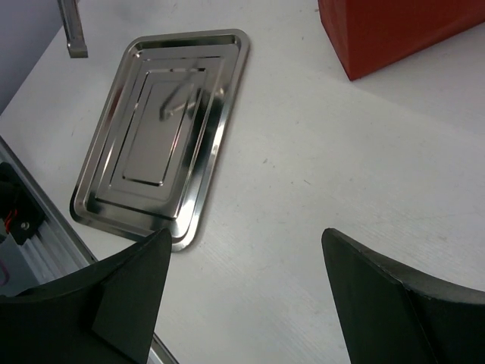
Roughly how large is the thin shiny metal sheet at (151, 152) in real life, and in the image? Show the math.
Actual span ≈ 34.8 cm
Opposite edges: (127, 237), (186, 33)
Apparent span = √((186 − 127)² + (237 − 33)²) = 212 px
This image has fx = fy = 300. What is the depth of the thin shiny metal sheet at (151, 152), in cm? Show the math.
Depth = focal length × actual span / apparent span = 300 × 34.8 / 212 = 49.2 cm
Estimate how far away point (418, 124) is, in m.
0.333
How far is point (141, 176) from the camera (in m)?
0.468
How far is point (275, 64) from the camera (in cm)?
42.8
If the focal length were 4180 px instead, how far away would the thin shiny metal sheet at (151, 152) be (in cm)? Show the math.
Depth = focal length × actual span / apparent span = 4180 × 34.8 / 212 = 686.2 cm
